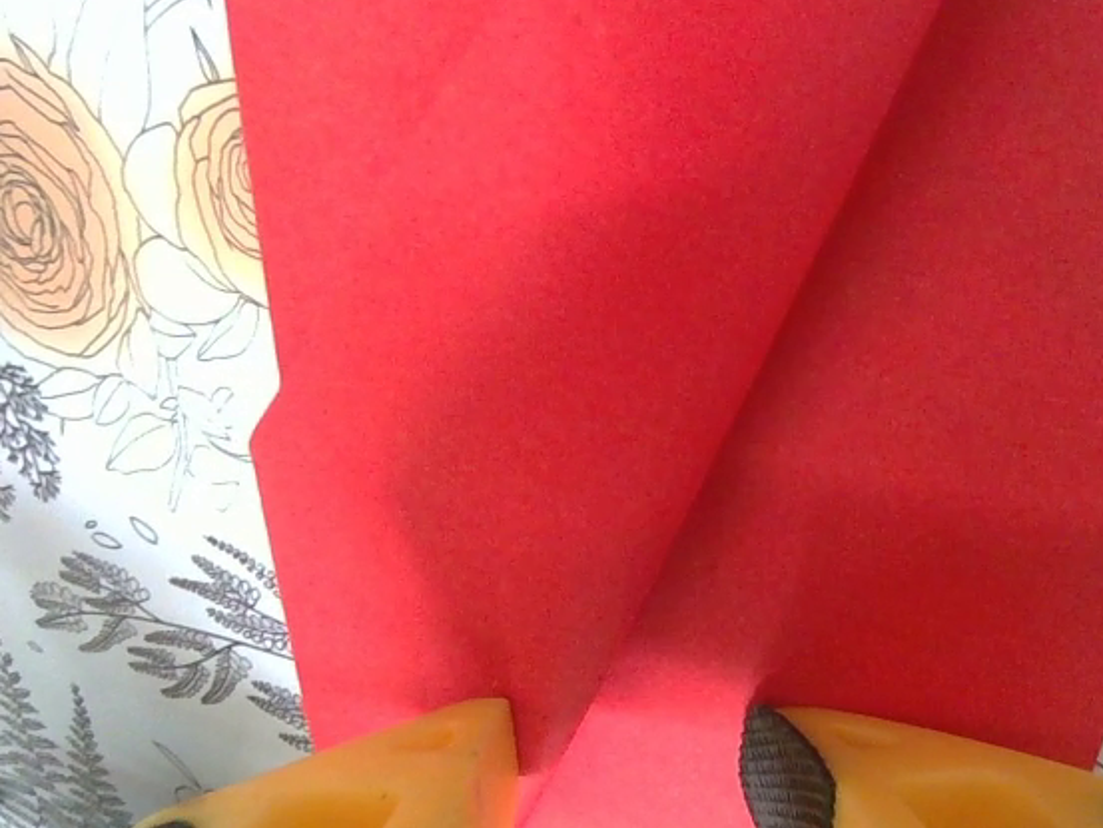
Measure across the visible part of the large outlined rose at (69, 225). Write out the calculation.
True size ≈ 3.7 cm
Edge pixels: (69, 86), (69, 356)
Apparent size = 356 - 86 = 270 px
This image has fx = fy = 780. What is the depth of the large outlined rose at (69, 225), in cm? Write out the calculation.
Distance from the camera = focal length × true size / apparent size = 780 × 3.7 / 270 = 10.7 cm
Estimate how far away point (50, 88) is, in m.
0.09
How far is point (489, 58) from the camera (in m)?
0.07
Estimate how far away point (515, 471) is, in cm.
8.6
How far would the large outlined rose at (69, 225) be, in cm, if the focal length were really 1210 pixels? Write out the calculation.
Distance from the camera = focal length × true size / apparent size = 1210 × 3.7 / 270 = 16.6 cm
